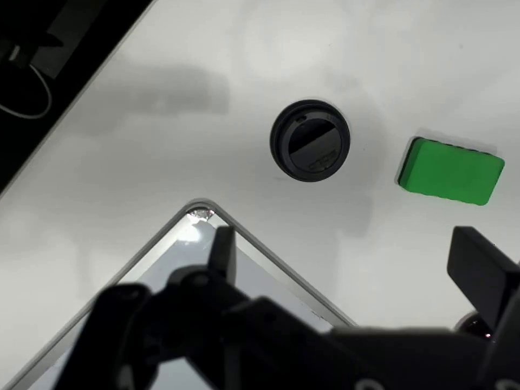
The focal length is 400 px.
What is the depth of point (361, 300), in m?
0.478
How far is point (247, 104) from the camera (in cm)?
36.8
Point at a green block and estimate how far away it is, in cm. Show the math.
Position in the image: (453, 172)
Endpoints: (445, 197), (457, 146)
Size in the image = sqrt((457 - 445)^2 + (197 - 146)^2) = 52 px
True size: about 5.5 cm
Distance from the camera = focal length * true size / size in the image = 400 * 5.5 / 52 = 42.3 cm
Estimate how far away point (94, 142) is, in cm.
35.6
